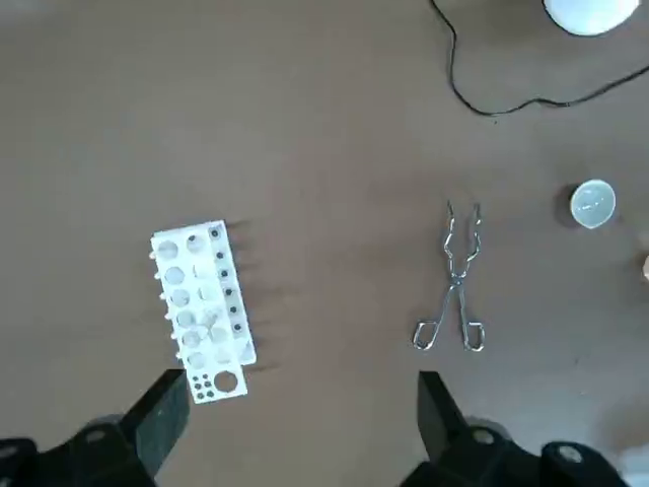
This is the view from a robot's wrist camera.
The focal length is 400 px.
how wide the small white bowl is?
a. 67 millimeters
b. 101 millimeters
a.
